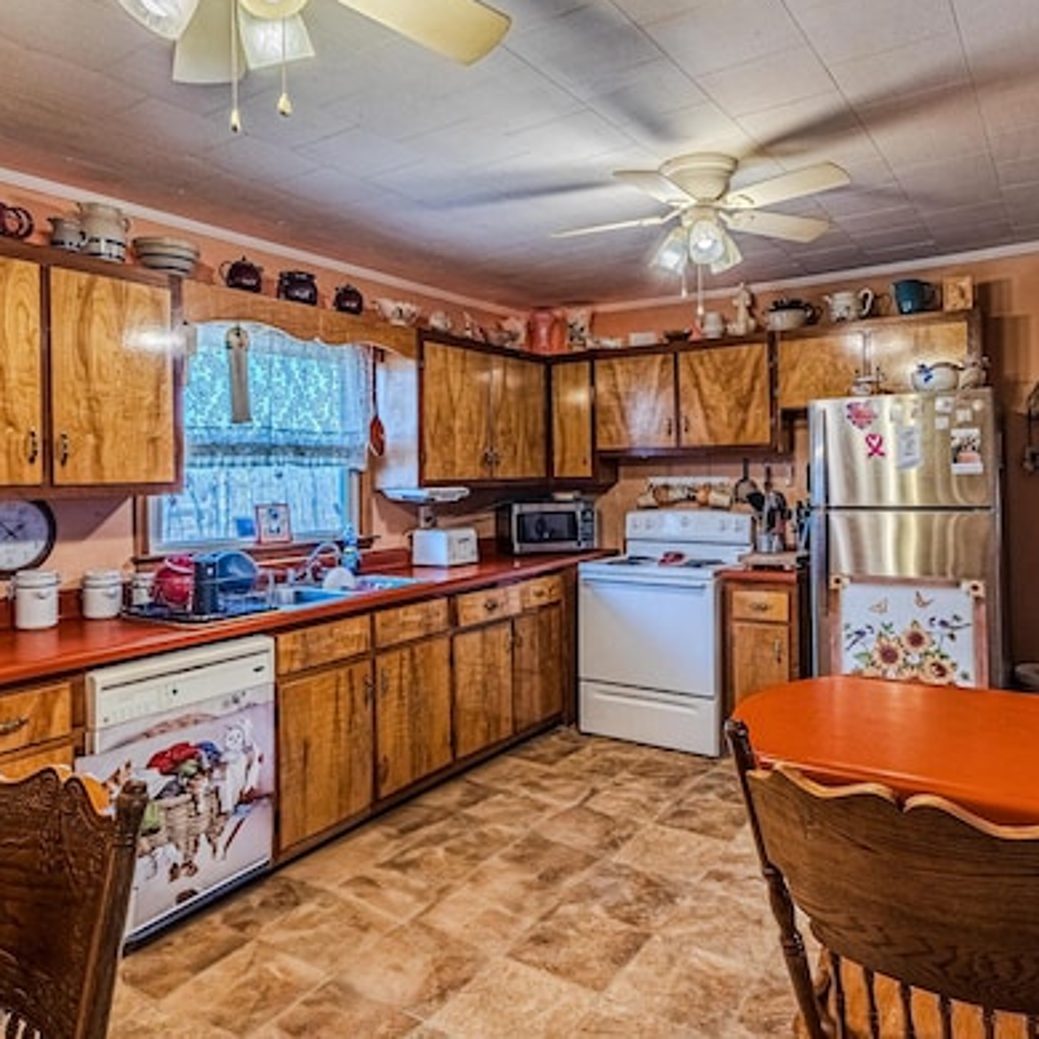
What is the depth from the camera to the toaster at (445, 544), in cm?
428.9
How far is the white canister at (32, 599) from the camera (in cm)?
270.7
